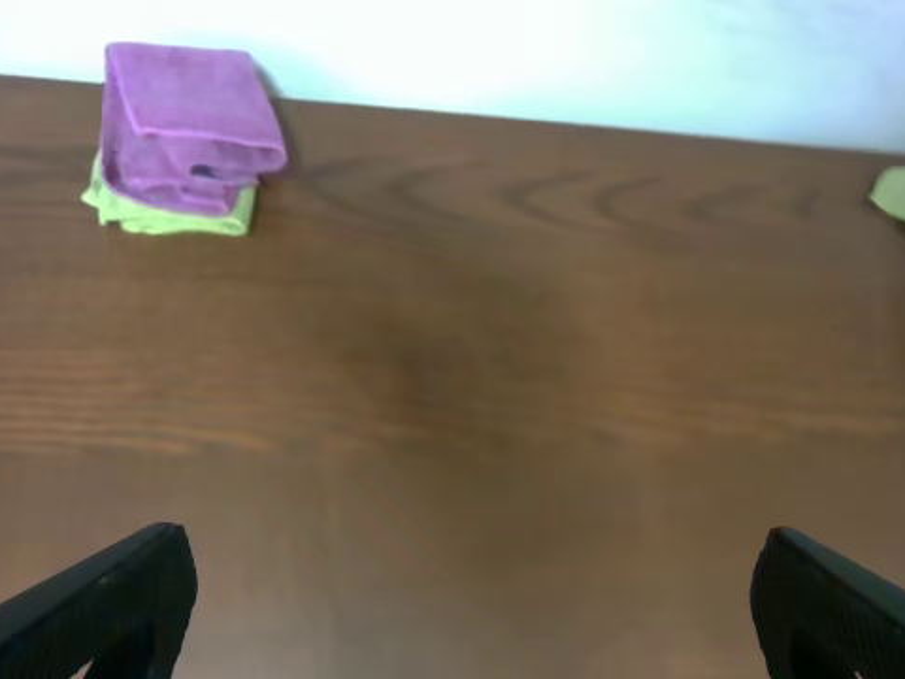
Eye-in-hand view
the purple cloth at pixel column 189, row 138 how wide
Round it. The purple cloth at pixel column 189, row 138 measures 6 inches across.
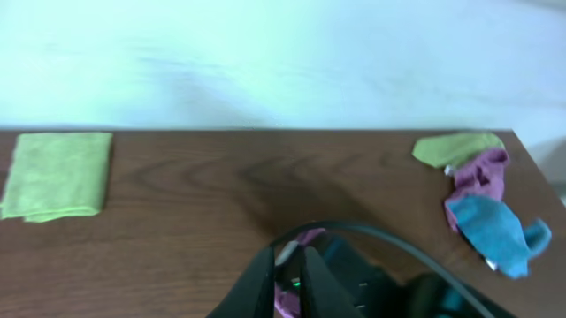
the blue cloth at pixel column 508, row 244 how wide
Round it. The blue cloth at pixel column 508, row 244 measures 4 inches across.
